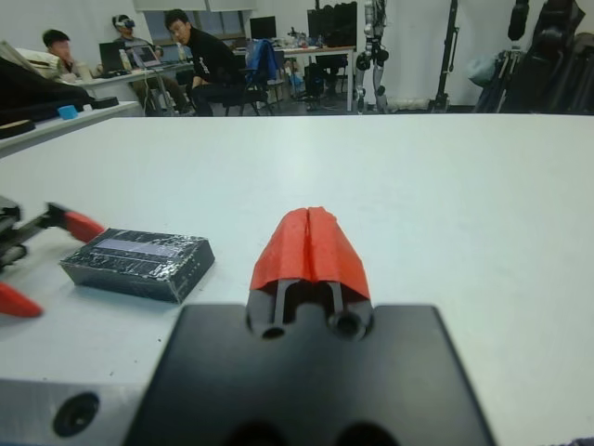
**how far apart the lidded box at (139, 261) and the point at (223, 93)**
Approximately 333 cm.

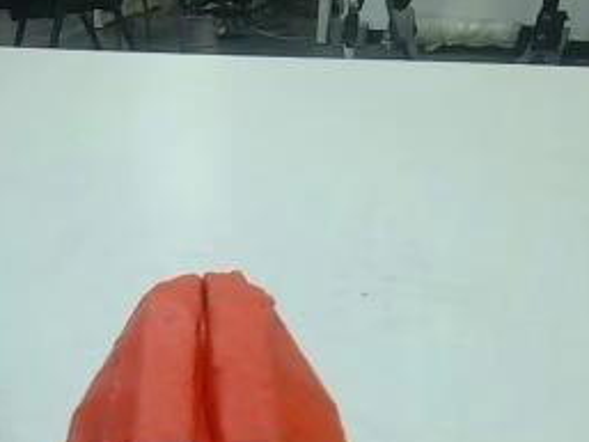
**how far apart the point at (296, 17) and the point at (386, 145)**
Approximately 387 cm.

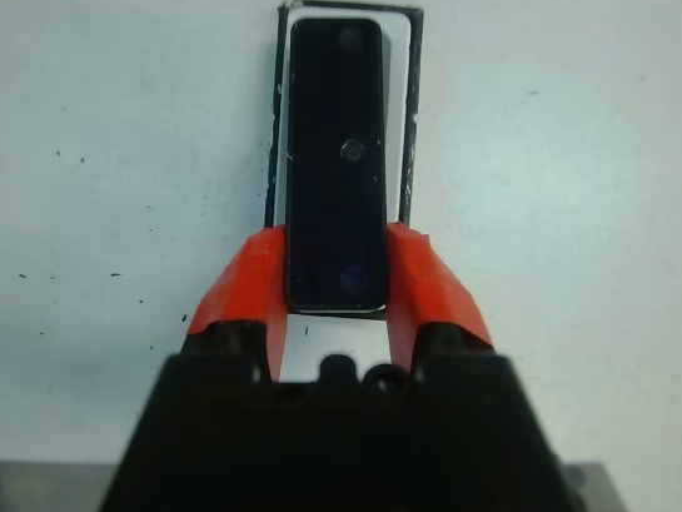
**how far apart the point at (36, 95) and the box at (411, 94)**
Approximately 14 cm.

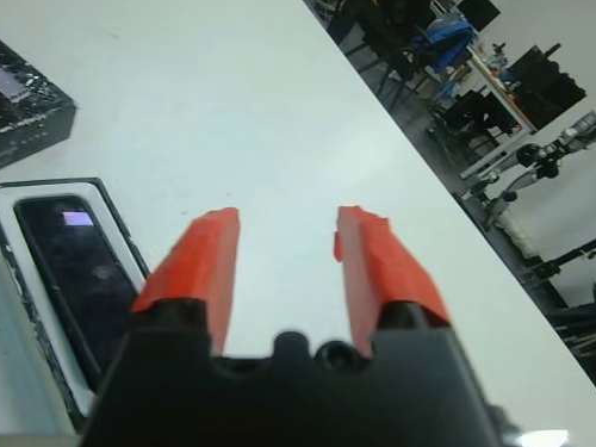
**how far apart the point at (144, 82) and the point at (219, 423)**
Approximately 29 cm.

